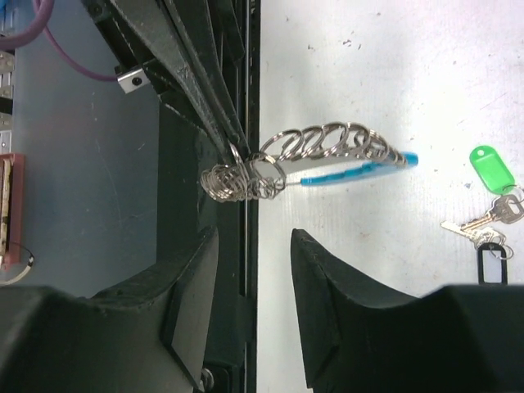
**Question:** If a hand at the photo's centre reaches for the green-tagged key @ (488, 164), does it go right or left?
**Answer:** right

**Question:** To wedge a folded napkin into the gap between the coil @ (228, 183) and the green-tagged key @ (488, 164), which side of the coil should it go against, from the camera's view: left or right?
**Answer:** right

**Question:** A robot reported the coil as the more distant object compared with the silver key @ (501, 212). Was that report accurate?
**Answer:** no

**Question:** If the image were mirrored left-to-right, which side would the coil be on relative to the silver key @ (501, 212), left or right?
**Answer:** right

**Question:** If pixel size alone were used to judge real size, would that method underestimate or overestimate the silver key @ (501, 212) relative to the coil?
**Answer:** underestimate

